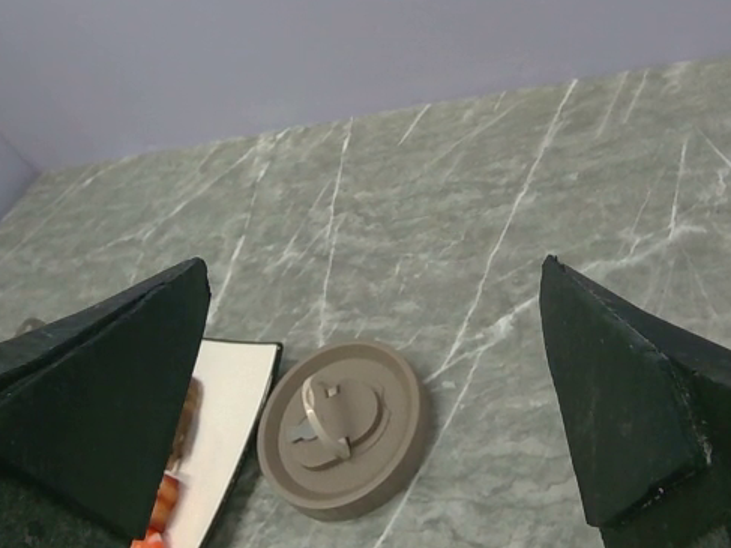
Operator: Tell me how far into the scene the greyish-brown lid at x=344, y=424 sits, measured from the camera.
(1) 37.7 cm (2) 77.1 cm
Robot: (1)
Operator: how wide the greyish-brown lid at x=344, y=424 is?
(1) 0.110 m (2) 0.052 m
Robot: (1)
